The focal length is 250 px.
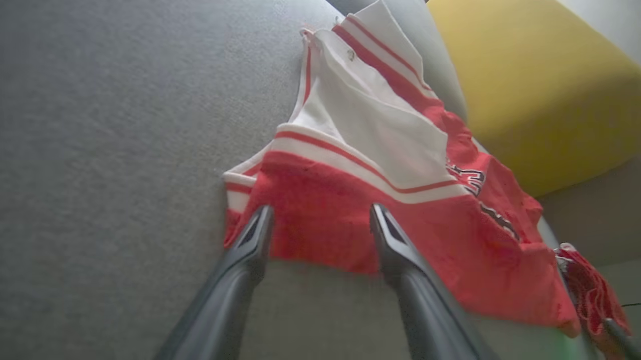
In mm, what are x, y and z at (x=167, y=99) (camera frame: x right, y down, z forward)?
(-69, -33, 110)

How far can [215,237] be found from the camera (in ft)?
0.326

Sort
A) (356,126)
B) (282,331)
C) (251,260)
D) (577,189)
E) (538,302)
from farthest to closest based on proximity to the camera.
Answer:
(577,189) > (538,302) > (356,126) > (282,331) > (251,260)

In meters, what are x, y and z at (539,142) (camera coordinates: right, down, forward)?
(0.542, -0.072, 0.583)

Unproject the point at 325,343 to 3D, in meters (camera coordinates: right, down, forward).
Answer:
(0.003, 0.079, 0.111)

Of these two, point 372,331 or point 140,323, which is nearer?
point 140,323

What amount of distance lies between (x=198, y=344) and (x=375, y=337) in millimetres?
105

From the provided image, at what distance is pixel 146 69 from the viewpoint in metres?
0.110

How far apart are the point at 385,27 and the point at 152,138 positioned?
0.722 ft

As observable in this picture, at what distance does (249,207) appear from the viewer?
4.15 inches

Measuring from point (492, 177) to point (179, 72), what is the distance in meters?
0.329

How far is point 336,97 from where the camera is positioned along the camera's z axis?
0.520 feet

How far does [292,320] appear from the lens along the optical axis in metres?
0.105

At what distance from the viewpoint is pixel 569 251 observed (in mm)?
377

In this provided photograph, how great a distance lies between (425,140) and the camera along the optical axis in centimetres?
17.3

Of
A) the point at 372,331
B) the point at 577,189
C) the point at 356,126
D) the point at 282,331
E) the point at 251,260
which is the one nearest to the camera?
the point at 251,260

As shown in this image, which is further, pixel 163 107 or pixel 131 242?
pixel 163 107

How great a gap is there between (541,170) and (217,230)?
824 mm

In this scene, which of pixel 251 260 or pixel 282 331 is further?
pixel 282 331

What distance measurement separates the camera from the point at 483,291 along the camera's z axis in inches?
7.11

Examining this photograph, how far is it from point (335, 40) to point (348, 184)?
118 mm

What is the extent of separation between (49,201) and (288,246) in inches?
3.37

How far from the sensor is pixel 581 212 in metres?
0.622
